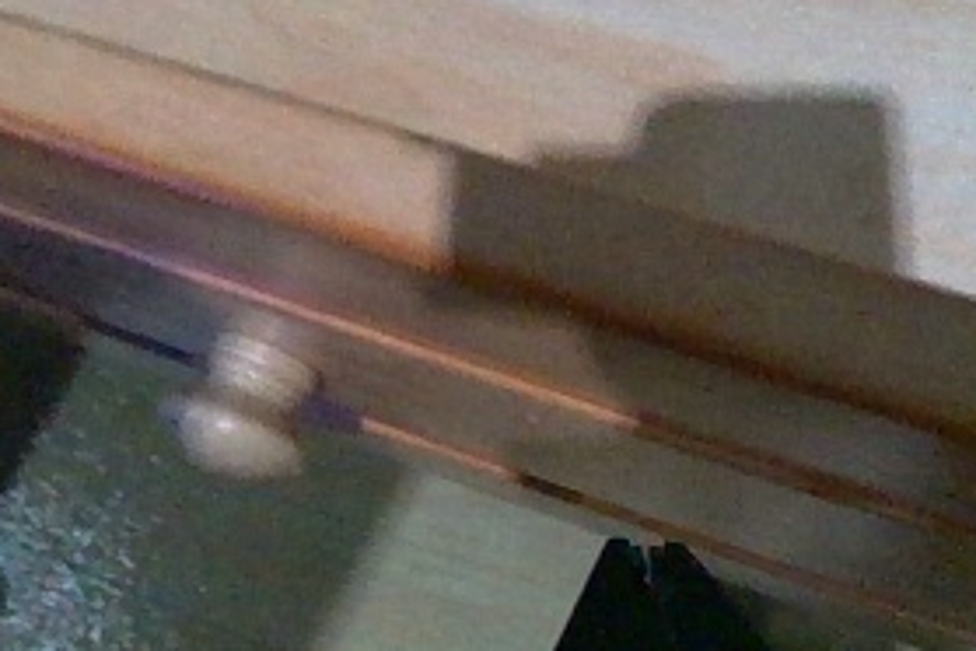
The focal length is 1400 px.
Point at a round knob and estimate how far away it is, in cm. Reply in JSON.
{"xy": [236, 421], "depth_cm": 21.9}
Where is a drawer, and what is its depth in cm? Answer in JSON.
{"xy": [865, 19], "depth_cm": 27.0}
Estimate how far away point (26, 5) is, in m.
0.30
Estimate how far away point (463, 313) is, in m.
0.17
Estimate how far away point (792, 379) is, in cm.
14.9
